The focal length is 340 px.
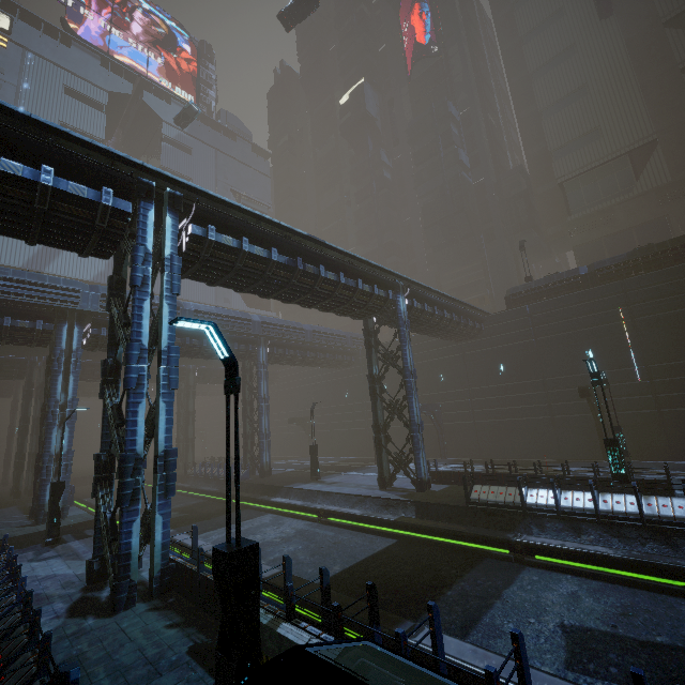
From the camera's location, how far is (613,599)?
900 cm

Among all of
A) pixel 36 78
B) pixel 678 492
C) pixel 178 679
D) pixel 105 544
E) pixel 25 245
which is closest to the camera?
pixel 178 679

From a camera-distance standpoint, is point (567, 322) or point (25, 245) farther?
point (25, 245)

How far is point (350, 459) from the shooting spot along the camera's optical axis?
36344 millimetres

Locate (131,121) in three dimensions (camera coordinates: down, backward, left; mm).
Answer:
(-37892, -58719, 36240)

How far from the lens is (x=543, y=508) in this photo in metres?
13.1

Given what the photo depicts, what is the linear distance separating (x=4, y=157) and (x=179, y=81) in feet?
226

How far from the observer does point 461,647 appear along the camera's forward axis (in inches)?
260

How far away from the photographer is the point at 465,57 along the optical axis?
169ft

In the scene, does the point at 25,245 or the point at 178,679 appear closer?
the point at 178,679

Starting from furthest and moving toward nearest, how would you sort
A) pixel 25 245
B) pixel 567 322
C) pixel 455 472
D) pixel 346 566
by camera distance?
pixel 25 245 → pixel 567 322 → pixel 455 472 → pixel 346 566

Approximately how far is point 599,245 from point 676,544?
36.6 m

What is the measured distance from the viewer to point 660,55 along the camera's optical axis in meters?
35.4

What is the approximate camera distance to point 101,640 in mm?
7191

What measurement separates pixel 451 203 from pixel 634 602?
45.9 m

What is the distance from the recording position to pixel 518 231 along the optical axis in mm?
46156

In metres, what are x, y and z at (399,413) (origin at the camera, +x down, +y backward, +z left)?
(4.07, -19.56, -3.27)

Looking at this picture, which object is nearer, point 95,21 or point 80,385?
point 80,385

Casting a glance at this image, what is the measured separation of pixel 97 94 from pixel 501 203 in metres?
60.2

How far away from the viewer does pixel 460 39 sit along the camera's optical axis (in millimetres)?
52250

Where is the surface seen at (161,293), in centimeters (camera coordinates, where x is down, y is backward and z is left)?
(-152, -1070, 567)

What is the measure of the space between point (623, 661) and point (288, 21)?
160ft

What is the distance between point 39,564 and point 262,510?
11.4 meters
